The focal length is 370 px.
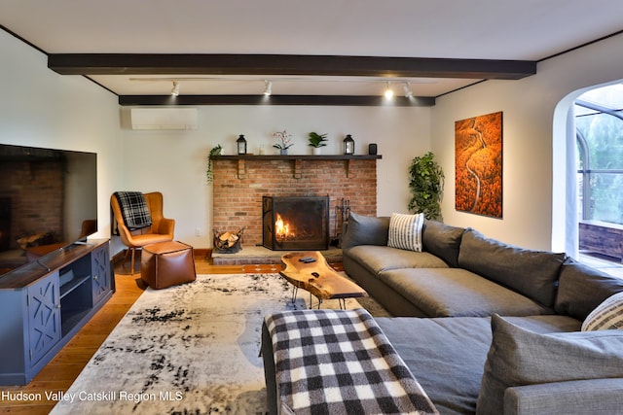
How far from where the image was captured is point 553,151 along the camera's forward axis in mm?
3559

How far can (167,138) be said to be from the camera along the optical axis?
17.8ft

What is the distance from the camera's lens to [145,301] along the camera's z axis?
137 inches

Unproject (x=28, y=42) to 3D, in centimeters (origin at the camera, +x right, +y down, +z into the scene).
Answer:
(-234, -137, 305)

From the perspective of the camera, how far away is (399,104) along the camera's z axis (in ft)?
18.6

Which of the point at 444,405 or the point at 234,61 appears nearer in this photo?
the point at 444,405

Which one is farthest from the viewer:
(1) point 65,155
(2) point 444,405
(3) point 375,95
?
(3) point 375,95

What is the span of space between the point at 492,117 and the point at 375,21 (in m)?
2.35

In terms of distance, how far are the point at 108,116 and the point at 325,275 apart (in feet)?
12.4

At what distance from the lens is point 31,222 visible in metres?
2.51

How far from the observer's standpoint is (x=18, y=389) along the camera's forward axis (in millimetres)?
2150

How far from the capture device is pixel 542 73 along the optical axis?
364 cm

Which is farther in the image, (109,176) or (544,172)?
(109,176)

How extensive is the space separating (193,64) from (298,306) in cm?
245

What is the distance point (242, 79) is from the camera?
432 centimetres

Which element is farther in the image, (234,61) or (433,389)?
(234,61)

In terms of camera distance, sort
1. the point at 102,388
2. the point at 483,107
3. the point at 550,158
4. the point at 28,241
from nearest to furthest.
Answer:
the point at 102,388 → the point at 28,241 → the point at 550,158 → the point at 483,107

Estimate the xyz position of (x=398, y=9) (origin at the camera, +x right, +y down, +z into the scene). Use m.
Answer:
(0.60, -1.36, 2.52)

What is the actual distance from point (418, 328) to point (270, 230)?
3.77 m

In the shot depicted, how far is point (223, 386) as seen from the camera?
2109 millimetres

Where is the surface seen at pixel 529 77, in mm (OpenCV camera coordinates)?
(2248, -1348, 3812)

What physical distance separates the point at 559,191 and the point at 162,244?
4196 mm

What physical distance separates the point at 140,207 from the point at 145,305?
2015mm
